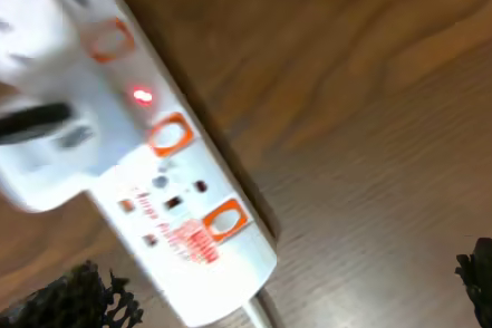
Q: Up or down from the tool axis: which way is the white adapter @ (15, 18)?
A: You'd move up.
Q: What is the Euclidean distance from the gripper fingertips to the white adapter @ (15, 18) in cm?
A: 16.7 centimeters in a straight line.
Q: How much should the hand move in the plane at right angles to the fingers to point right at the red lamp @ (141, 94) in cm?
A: Correction is 6.5 centimeters left and 2.2 centimeters up.
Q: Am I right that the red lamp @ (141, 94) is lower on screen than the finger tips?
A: No.
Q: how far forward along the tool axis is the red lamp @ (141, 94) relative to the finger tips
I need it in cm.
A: Approximately 10.0 centimeters.
